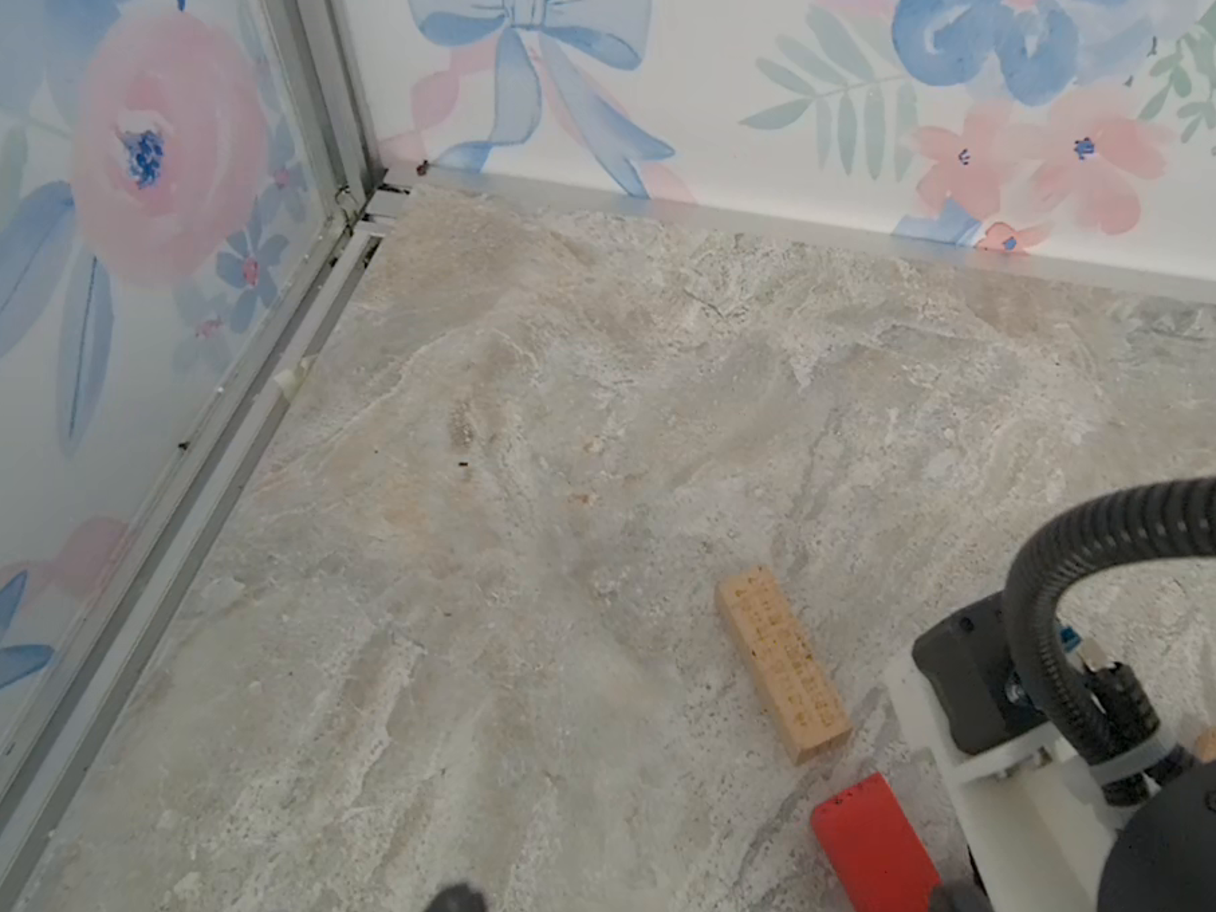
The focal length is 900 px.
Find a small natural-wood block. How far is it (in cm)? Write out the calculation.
Location: (760, 618)
Edge pixels: (739, 574), (824, 747)
Size in pixels = √((824 - 739)² + (747 - 574)²) = 193 px
True size ≈ 7.2 cm
Depth = focal length · true size / size in pixels = 900 · 7.2 / 193 = 33.6 cm
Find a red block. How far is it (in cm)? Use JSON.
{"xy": [885, 871], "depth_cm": 31.3}
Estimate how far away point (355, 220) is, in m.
0.56
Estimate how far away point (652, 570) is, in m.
0.40
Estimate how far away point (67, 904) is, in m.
0.30
